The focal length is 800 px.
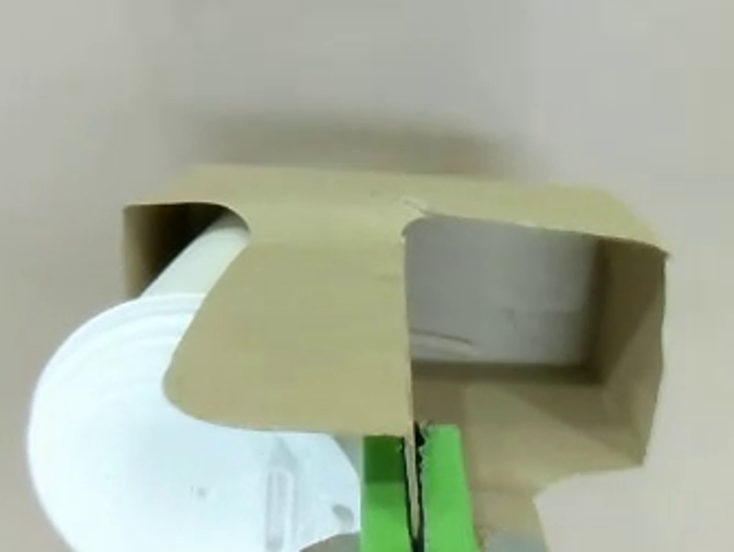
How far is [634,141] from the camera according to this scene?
0.427 meters

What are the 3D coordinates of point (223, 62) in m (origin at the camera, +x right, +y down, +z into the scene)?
(-0.076, -0.113, 0.407)

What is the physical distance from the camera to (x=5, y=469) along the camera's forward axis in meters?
0.464

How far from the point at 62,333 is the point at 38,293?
2.7cm

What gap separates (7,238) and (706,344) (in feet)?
1.385

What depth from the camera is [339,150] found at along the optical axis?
42.2 centimetres

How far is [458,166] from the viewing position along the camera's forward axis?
42.7 centimetres

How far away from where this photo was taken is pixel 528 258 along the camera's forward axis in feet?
1.285

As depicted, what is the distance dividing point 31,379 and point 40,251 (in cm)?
8.0

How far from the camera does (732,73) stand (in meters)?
0.418

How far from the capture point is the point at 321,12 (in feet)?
1.320

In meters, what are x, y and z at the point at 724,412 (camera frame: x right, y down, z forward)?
(0.231, 0.087, 0.475)

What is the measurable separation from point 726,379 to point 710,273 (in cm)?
7.3

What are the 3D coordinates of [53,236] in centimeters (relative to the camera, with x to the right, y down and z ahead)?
(-17.7, -2.3, 42.8)

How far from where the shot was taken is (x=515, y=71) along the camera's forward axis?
1.359 feet

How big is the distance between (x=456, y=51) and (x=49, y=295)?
0.266m

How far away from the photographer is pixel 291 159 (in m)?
0.422

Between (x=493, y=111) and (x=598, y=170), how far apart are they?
6.9 centimetres
